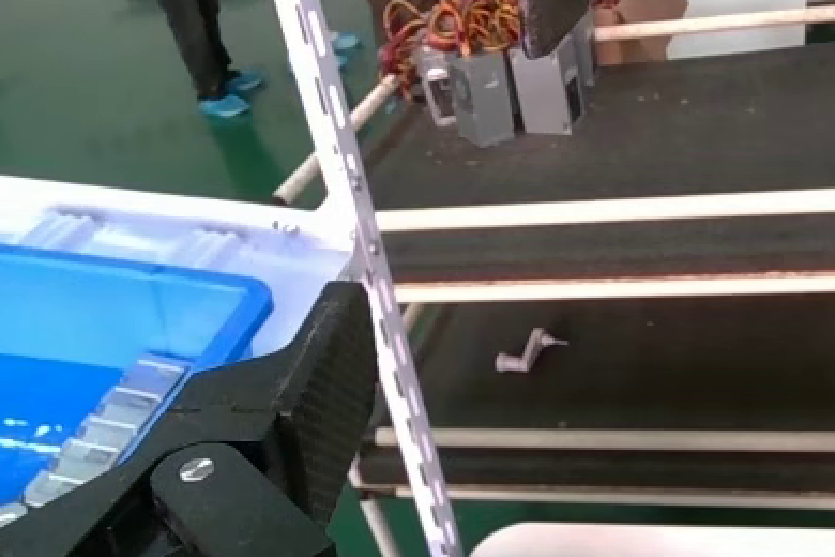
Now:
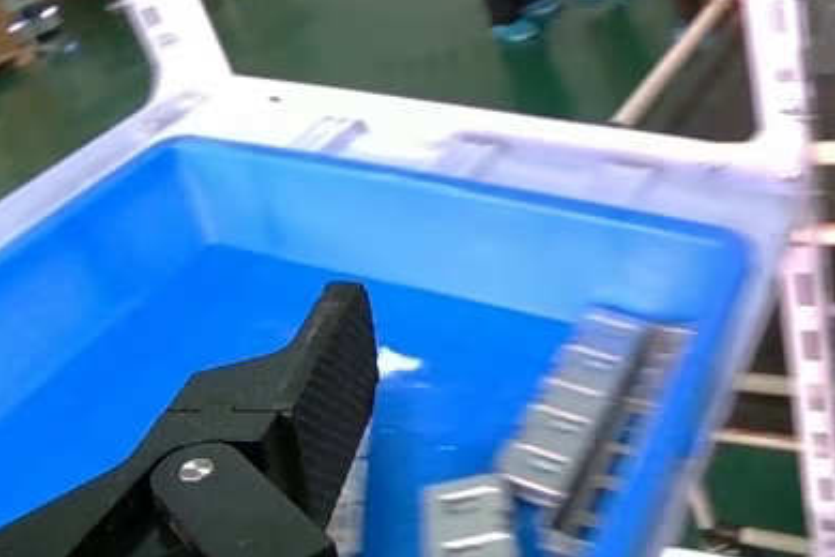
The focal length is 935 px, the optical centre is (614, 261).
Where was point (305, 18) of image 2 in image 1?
out of view
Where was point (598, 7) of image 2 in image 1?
hidden
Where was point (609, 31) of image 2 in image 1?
hidden
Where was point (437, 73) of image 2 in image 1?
[139, 149]
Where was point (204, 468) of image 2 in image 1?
on the gripper
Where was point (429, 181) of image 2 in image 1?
out of view
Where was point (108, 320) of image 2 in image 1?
out of view
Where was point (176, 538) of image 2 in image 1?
on the gripper
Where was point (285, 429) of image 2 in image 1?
on the gripper
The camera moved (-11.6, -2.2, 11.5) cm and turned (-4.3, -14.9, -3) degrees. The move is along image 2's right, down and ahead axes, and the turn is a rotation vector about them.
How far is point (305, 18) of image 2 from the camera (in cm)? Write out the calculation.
In image 1: out of view, so can't triangulate
Depth ≈ 453.9 cm
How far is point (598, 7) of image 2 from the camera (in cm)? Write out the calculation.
In image 1: hidden, so can't triangulate
Depth ≈ 425.2 cm
